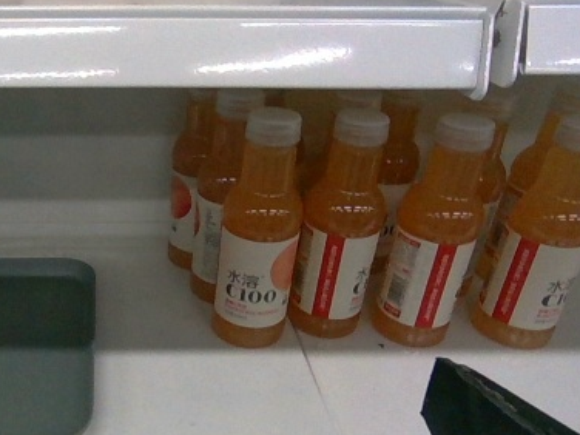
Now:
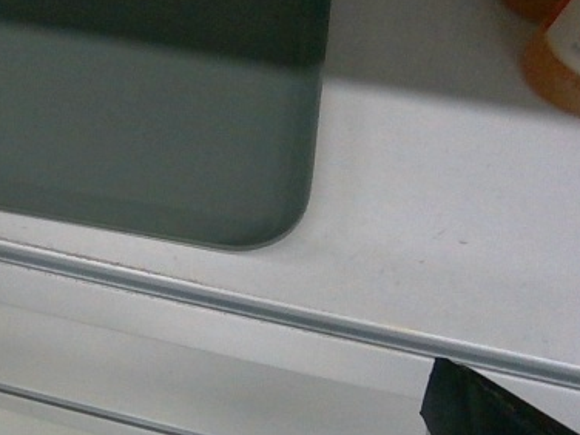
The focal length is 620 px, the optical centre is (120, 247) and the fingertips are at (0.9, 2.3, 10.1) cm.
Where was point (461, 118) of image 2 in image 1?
[183, 359]
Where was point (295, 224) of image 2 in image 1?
[88, 428]
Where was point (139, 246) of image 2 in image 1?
out of view
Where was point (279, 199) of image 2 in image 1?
[78, 418]
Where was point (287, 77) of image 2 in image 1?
[75, 352]
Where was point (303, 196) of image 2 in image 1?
[89, 409]
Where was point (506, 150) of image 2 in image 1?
[210, 371]
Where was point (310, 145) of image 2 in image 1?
[93, 385]
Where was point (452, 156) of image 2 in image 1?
[181, 380]
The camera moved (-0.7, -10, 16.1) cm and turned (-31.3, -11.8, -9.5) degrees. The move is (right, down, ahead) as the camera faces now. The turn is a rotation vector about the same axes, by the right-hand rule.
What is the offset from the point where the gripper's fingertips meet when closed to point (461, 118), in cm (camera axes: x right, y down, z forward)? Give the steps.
Match in image 1: (183, 359)
Lens distortion: small
With the camera's turn undone = (183, 359) rotated by (31.3, 11.8, 9.5) degrees = (335, 28)
Parallax in x = 335 - 461 = -126 px
Pixels from centre = 335 - 120 = 215 px
Depth = (focal length × move right - pixels from centre × move ahead) / parallax = (620 × (-0.7) - 215 × 16.1) / (-126) = (-434 - 3461.5) / (-126) = -3895.5 / (-126) = 30.9 cm
Right of the camera = (x - centre x) × depth / focal length = (461 - 120) × 30.9 / 620 = 17.0 cm
Down from the camera = (y - centre y) × depth / focal length = (118 - 247) × 30.9 / 620 = -6.4 cm
From the fingertips = (right, down, depth) - fingertips = (17.0, -6.4, 30.9) - (0.9, 2.3, 10.1) = (16.1, -8.7, 20.8) cm
Is that point where the fingertips would close? no
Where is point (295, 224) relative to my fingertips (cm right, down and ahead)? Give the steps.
Match in image 1: (88, 428)
Lens distortion: small
With the camera's turn undone = (88, 428) rotated by (31.3, 11.8, 9.5) degrees = (218, 84)
Parallax in y = 84 - 224 = -140 px
Pixels from centre = 84 - 247 = -163 px
Depth = (focal length × move down - pixels from centre × move ahead) / parallax = (620 × (-10) - (-163) × 16.1) / (-140) = (-6200 - (-2624.3)) / (-140) = -3575.7 / (-140) = 25.5 cm
Right of the camera = (x - centre x) × depth / focal length = (295 - 120) × 25.5 / 620 = 7.2 cm
Down from the camera = (y - centre y) × depth / focal length = (224 - 247) × 25.5 / 620 = -0.9 cm
From the fingertips = (right, down, depth) - fingertips = (7.2, -0.9, 25.5) - (0.9, 2.3, 10.1) = (6.3, -3.2, 15.4) cm
Is that point where the fingertips would close? no
